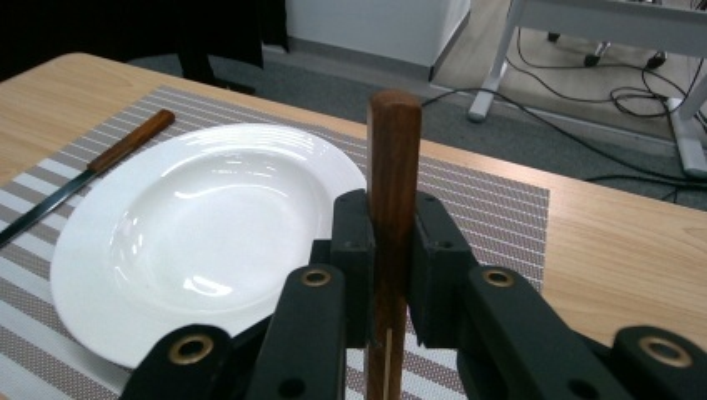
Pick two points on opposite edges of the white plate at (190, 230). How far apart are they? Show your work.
True span ≈ 21.0 cm
Opposite edges: (100, 355), (277, 126)
Span in pixels = √((277 - 100)² + (355 - 126)²) = 289 px
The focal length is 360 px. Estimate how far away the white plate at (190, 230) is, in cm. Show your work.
Distance = focal length · true span / span in pixels = 360 · 21.0 / 289 = 26.2 cm
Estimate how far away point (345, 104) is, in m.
1.587
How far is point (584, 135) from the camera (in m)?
1.461
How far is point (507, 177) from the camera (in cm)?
33.2
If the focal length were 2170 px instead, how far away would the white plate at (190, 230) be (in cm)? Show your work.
Distance = focal length · true span / span in pixels = 2170 · 21.0 / 289 = 157.7 cm
